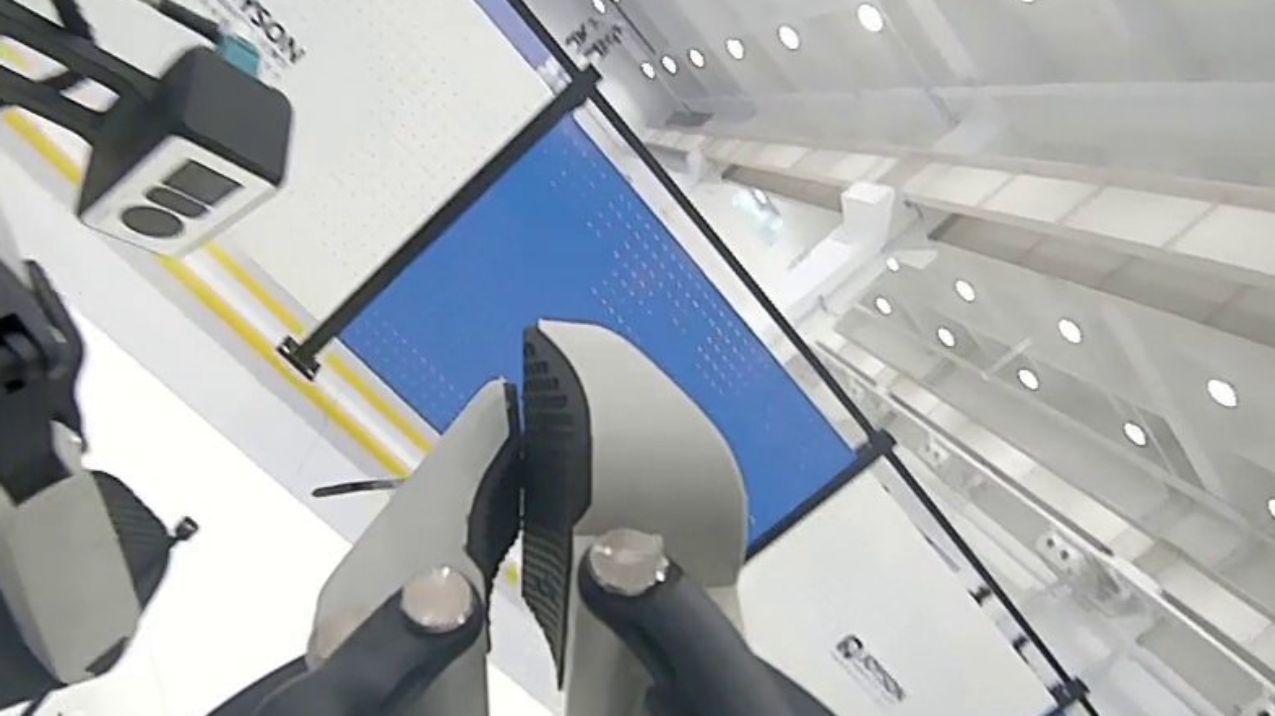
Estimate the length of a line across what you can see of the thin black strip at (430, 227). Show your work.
True span ≈ 93.2 cm
Endpoints: (294, 364), (590, 68)
Apparent span = √((590 - 294)² + (364 - 68)²) = 419 px
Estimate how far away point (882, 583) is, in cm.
233.0
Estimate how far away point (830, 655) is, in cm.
244.5
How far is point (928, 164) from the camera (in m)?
5.560
